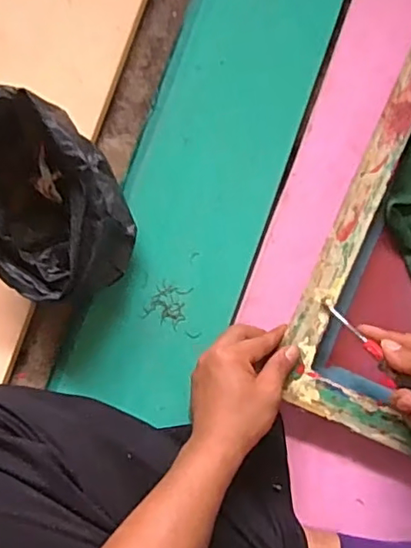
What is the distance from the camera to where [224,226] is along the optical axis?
2.071 ft

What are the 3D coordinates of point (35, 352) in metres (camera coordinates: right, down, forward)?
(-0.189, 0.089, 0.631)

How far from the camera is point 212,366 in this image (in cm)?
52.2

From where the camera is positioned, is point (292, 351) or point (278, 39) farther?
point (278, 39)

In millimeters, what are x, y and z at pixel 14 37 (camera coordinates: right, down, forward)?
(-210, -254, 652)

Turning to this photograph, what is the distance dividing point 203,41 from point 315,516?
0.503 meters

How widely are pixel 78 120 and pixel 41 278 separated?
7.57 inches

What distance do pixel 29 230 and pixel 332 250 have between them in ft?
1.005

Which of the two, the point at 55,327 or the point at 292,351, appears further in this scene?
the point at 55,327

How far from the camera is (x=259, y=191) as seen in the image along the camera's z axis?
63.1 centimetres

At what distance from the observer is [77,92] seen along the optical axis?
0.661 metres

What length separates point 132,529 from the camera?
0.431m

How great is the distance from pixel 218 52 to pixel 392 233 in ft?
0.866

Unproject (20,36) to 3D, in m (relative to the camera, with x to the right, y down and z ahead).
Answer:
(-0.203, -0.256, 0.653)

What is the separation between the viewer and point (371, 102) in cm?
62.7

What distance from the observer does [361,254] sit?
0.580m

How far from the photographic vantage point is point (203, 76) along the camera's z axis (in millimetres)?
640

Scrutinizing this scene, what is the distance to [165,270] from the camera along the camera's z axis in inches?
24.65

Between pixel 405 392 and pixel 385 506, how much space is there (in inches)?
5.58

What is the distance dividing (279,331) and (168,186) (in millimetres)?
202
